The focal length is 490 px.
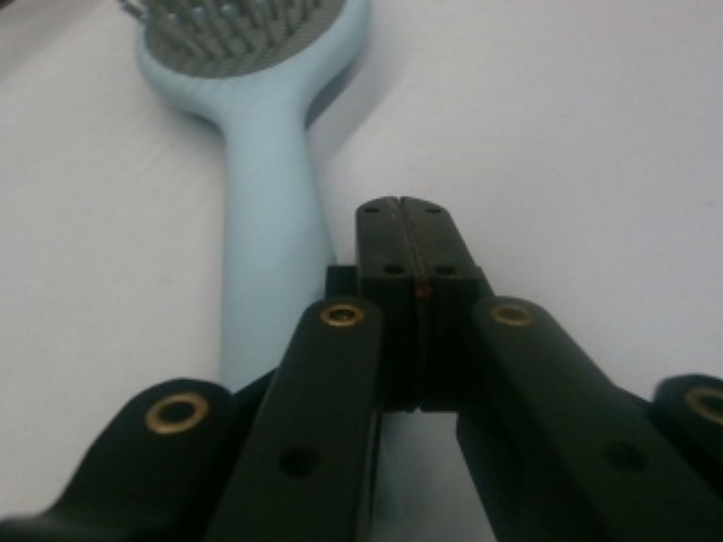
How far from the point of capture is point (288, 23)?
13.7 cm

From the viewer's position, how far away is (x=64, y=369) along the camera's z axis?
0.12 meters

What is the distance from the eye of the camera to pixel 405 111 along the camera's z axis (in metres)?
0.14

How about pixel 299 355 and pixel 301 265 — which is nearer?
pixel 299 355

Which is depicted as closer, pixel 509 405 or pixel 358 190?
pixel 509 405

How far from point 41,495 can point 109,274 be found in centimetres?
5.2

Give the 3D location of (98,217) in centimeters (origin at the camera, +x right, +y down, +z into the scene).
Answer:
(-7.3, -1.5, 13.7)

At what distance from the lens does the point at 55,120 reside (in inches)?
6.16

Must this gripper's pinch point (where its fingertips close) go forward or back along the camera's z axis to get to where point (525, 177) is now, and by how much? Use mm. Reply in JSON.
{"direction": "forward", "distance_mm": 21}

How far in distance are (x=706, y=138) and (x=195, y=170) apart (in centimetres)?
14.0

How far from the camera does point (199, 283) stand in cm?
12.4

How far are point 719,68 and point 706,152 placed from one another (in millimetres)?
33

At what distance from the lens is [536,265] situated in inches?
4.59

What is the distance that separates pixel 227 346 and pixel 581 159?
3.99 inches

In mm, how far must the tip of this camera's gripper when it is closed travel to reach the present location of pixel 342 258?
12

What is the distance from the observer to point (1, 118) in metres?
0.16

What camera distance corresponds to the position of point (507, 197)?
0.13 m

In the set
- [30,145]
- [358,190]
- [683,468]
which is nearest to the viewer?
[683,468]

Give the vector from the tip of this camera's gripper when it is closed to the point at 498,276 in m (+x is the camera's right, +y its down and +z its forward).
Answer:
(0.025, 0.006, 0.009)

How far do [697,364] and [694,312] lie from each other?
0.01 metres

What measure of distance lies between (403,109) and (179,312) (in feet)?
0.28

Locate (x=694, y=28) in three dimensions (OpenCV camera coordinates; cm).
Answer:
(10.2, -7.5, 14.7)

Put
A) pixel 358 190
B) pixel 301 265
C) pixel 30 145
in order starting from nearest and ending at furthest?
pixel 301 265
pixel 358 190
pixel 30 145

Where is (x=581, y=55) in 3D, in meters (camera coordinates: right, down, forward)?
(0.067, -0.066, 0.147)

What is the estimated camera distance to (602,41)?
14.8cm

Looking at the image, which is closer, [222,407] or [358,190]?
[222,407]

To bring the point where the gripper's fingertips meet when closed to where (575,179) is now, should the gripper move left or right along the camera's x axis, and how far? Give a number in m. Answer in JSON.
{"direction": "right", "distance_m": 0.048}
